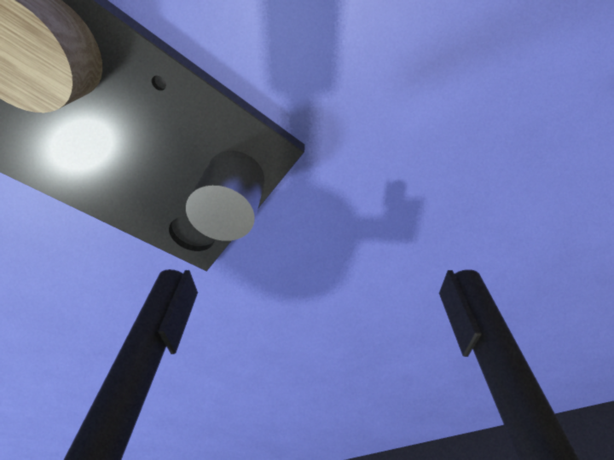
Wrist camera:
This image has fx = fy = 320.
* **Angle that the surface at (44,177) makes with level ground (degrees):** 0
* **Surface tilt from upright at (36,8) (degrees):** 0
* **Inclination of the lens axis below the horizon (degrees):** 51
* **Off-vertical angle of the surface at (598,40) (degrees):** 90
